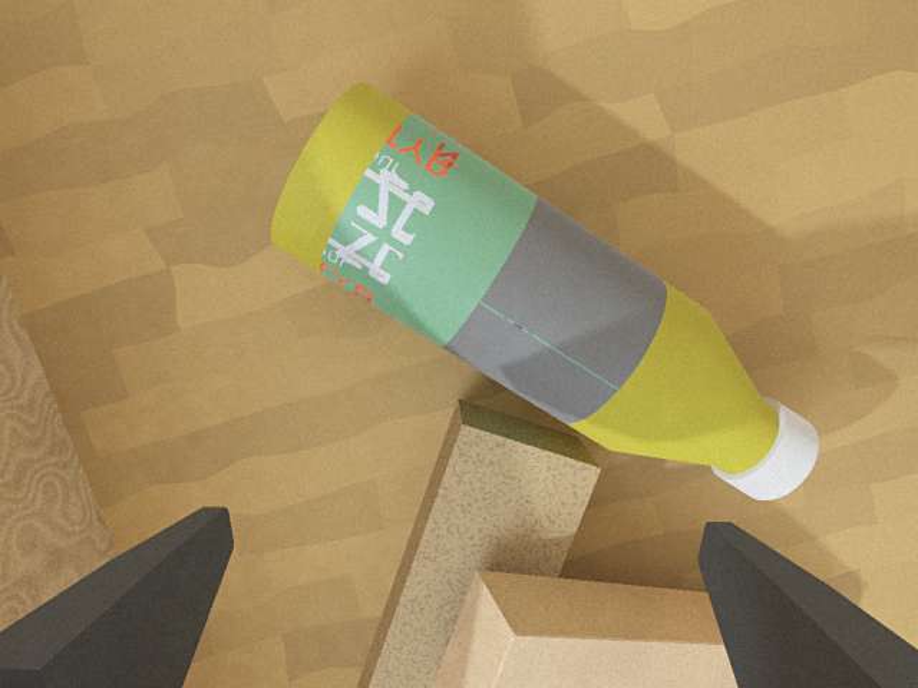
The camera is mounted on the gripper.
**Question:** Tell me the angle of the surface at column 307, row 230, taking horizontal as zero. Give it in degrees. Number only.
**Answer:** 37

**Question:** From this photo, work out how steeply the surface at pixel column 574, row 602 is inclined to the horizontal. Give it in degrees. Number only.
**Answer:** 90

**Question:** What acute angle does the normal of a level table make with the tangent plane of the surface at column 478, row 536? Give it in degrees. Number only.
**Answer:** 90

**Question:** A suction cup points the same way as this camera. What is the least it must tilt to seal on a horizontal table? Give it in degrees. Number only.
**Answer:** 10

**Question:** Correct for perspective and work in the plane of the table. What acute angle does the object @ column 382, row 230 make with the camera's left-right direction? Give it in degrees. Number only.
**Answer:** 32

